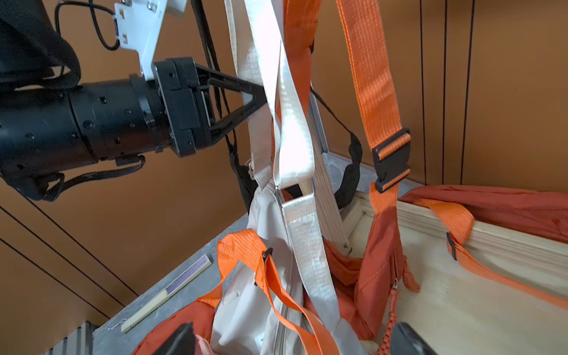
point-to-point distance the cream strap at x=283, y=96–the cream bag at x=243, y=315: 10.8 in.
real distance the point at x=520, y=220 to the orange strap at x=367, y=55: 15.2 in.
the point at x=232, y=196 → the point at x=151, y=320 length: 12.6 in.
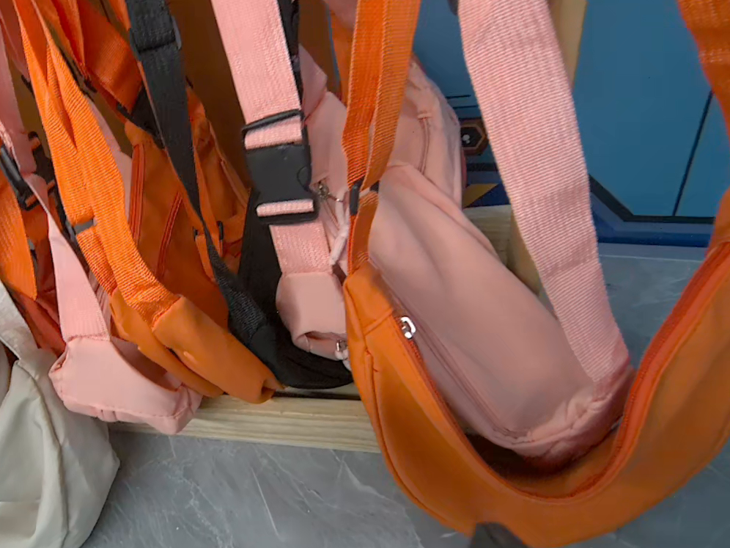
point-to-point distance the point at x=33, y=114–the pink bag at x=489, y=359: 13.4 in.
real distance the point at x=678, y=515 to the point at x=20, y=474: 18.6 in.
the point at x=481, y=538 → the point at x=97, y=147 length: 9.7 in.
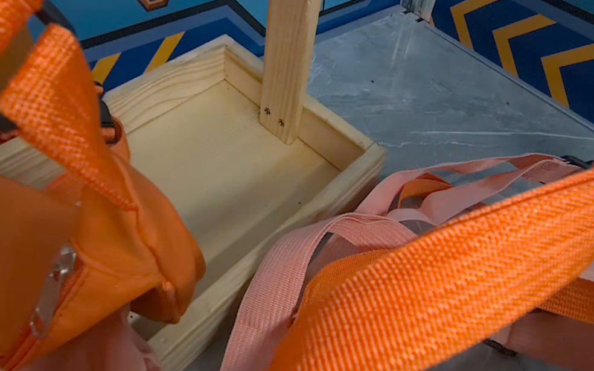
point-to-point distance the point at x=433, y=22–the point at x=92, y=107: 29.1 in.
real distance the point at x=235, y=238 to the point at x=0, y=24: 11.8 in.
the point at x=79, y=68 → the point at x=457, y=196 length: 13.5 in.
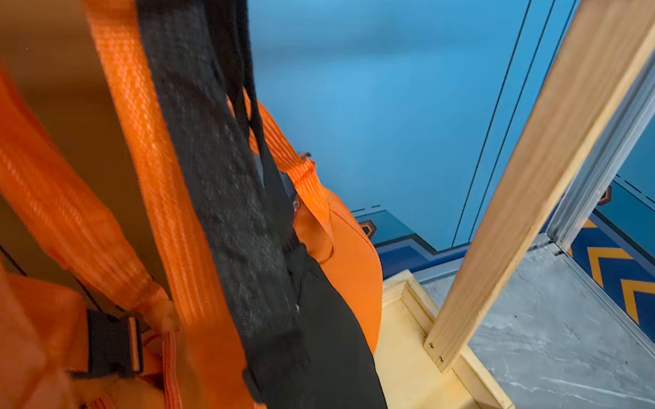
point-to-point distance the point at x=226, y=12–the point at x=400, y=52: 12.2 in.
real distance the point at x=369, y=43 to the point at x=211, y=164: 11.7 in.
the point at x=321, y=192 → the point at x=517, y=85 length: 12.1 in.
